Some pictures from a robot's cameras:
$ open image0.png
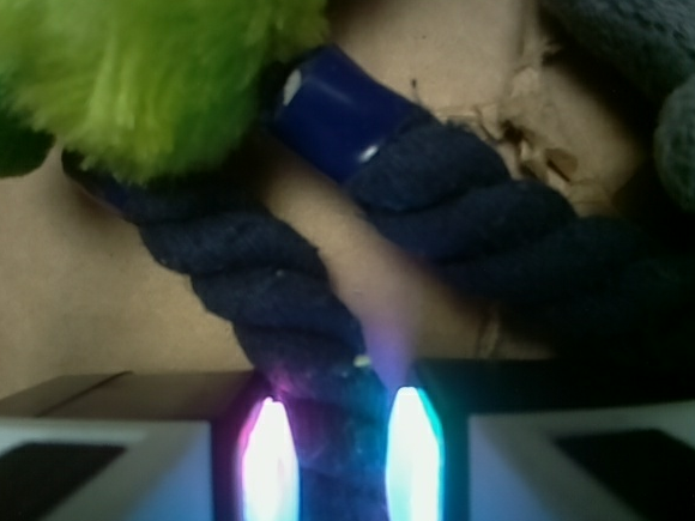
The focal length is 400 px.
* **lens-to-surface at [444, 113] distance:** 6.3 centimeters
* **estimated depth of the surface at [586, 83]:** 6.2 centimeters
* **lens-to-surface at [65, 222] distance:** 6.6 centimeters
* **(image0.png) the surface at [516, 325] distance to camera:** 6.4 centimeters
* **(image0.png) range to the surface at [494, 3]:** 6.2 centimeters
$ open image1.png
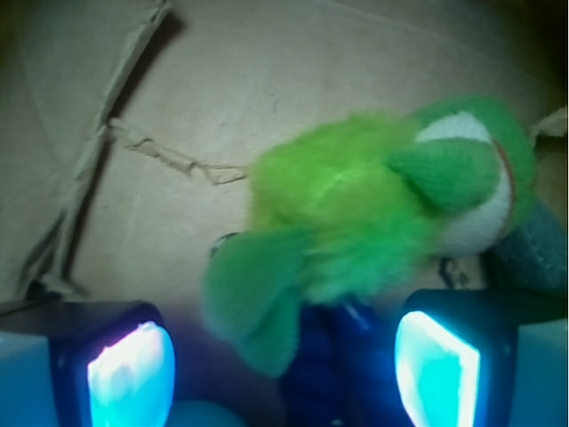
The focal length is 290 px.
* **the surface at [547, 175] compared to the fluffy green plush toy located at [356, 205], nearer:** the fluffy green plush toy located at [356, 205]
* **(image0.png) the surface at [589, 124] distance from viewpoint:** 6.3 centimeters
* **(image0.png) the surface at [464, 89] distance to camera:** 6.3 centimeters
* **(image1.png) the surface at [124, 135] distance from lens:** 8.7 centimeters
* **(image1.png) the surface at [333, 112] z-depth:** 8.8 centimeters
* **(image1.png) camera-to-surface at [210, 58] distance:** 8.9 centimeters
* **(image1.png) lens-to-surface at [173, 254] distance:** 8.6 centimeters
